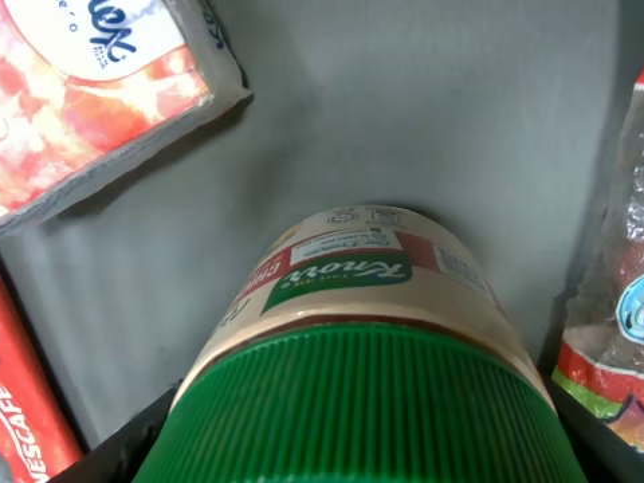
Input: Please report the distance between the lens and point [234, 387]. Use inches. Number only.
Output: 2.3
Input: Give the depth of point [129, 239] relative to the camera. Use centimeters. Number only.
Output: 13.3
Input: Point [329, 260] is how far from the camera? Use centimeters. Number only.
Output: 8.2
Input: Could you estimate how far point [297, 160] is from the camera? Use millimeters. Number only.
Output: 115
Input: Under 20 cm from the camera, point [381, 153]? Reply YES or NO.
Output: YES
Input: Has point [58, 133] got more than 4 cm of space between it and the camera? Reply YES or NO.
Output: YES
